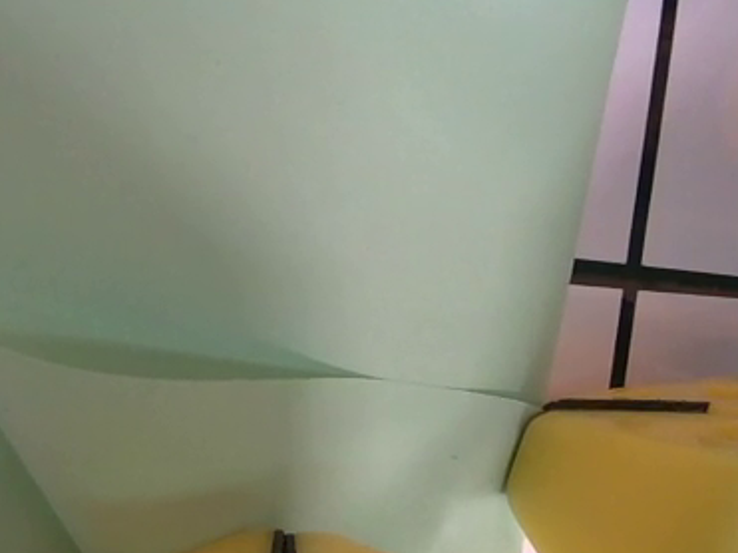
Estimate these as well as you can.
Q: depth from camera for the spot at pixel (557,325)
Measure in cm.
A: It's 12.2 cm away.
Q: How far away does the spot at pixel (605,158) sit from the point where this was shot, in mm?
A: Approximately 124 mm.
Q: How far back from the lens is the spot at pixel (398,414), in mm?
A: It's roughly 105 mm from the lens.
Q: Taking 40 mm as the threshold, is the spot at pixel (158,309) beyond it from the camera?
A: Yes
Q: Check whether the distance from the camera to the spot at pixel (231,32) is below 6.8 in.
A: Yes
